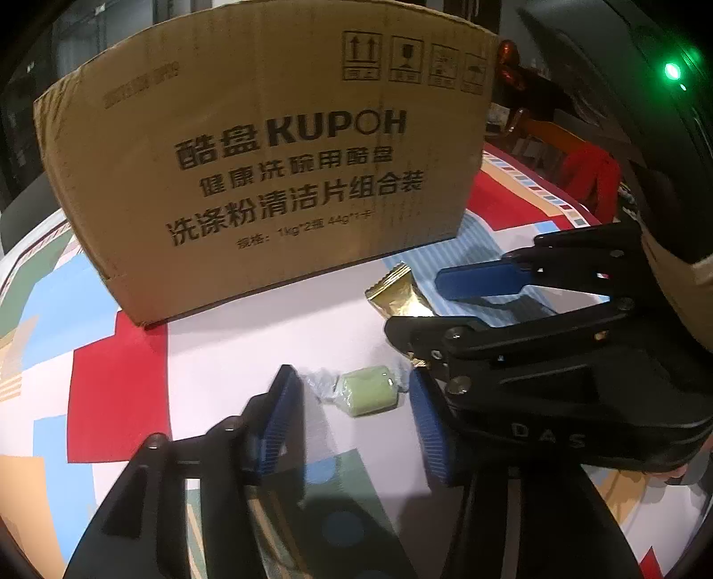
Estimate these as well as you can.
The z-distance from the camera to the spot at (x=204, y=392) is 11.7 cm.
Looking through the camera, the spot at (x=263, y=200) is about 11.3 cm away.
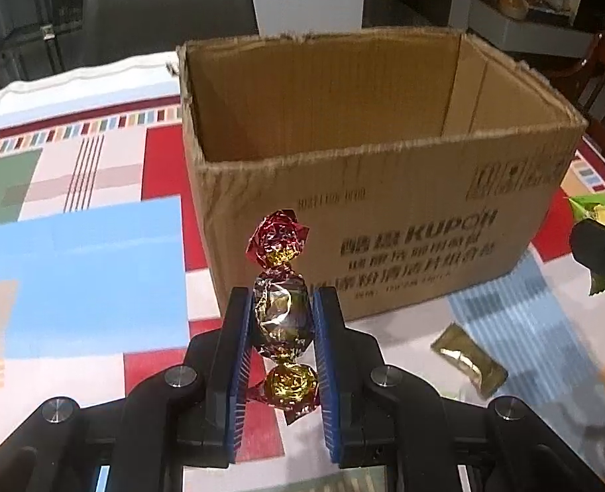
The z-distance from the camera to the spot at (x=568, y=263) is 32.0 cm.
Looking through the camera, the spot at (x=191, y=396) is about 7.8 cm away.
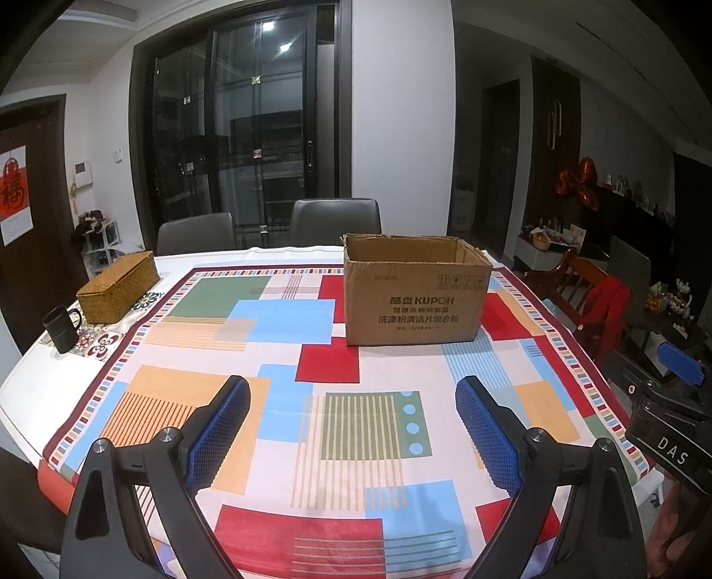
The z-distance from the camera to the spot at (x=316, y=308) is 55.8 cm.
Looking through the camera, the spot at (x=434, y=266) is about 38.2 cm away.
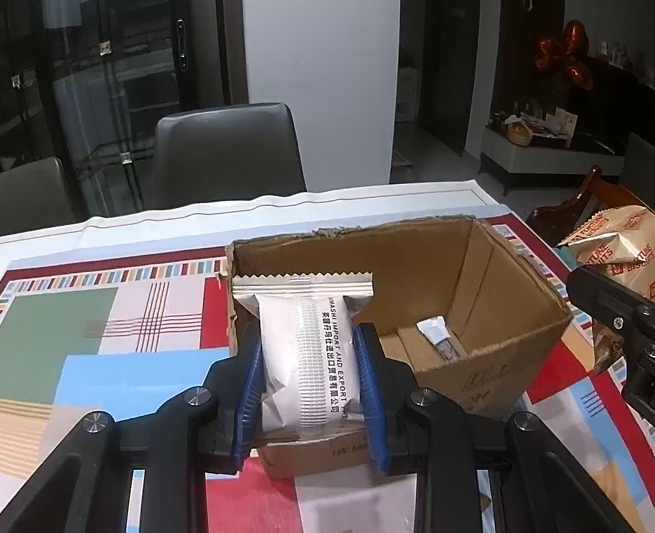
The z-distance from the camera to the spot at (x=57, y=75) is 96.5 cm.
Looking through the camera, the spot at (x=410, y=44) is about 293.5 cm away.
